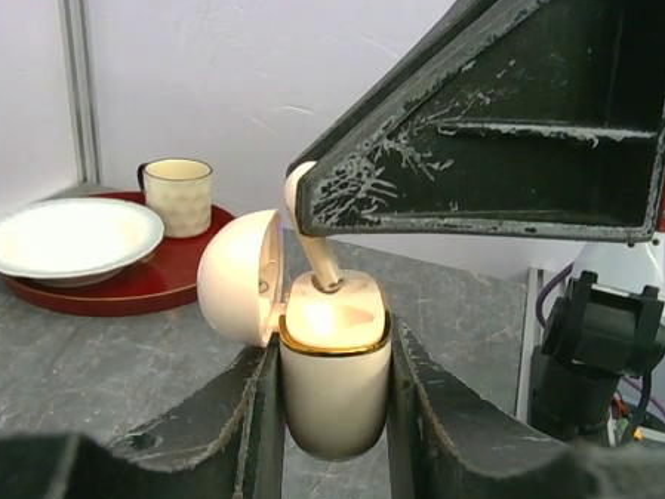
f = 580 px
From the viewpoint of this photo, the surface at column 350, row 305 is 12 centimeters away.
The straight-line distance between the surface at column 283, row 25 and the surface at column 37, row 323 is 48 centimeters.
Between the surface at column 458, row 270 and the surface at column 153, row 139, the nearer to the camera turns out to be the surface at column 458, row 270.
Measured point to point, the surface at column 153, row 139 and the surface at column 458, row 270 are 52 centimeters apart.
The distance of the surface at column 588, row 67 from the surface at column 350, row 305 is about 8 centimeters.
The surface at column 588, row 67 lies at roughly 13 centimeters from the camera.
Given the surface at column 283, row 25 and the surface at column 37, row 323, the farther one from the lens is the surface at column 283, row 25.
